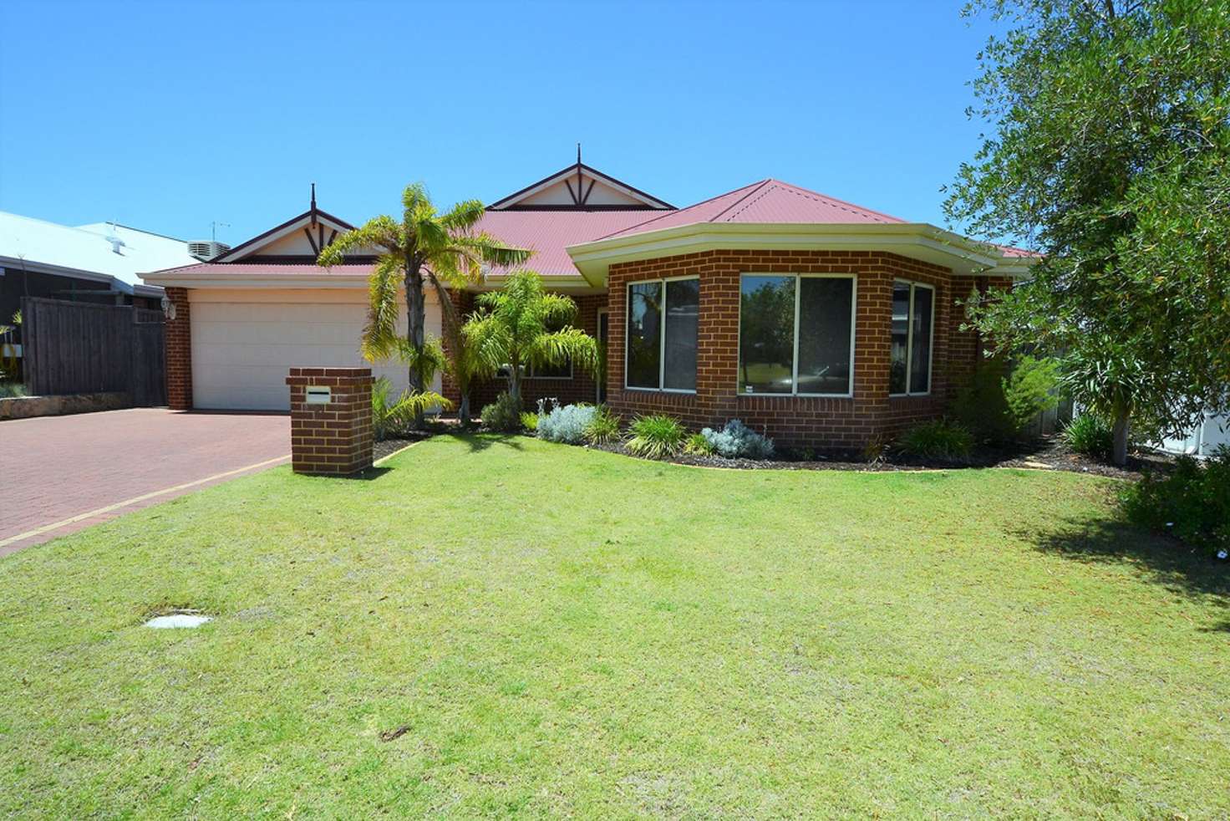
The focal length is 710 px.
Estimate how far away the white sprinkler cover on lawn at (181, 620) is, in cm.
390.6
